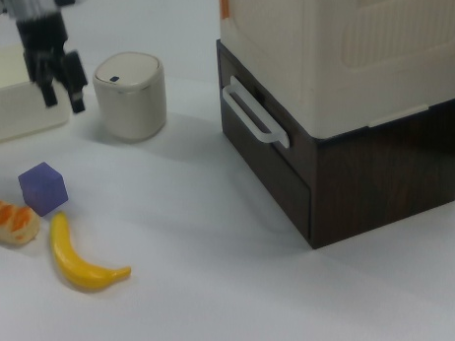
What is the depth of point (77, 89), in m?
0.929
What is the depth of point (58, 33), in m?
0.941
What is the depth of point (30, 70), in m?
1.027
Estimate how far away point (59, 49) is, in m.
0.944
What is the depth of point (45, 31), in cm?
92.7
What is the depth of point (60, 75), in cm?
96.4
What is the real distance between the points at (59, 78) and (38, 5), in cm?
11.8
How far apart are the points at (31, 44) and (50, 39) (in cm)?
3.2
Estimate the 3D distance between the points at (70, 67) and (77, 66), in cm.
1.2
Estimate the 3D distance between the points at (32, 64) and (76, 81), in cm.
11.3
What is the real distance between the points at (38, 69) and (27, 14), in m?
0.106
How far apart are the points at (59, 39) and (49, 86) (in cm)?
11.7
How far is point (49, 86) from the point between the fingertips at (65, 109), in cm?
5.8
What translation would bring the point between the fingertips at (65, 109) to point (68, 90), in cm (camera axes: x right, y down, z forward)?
1.3, -3.2, -6.3
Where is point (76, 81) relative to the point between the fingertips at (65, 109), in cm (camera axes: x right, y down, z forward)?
2.4, -4.6, -5.2
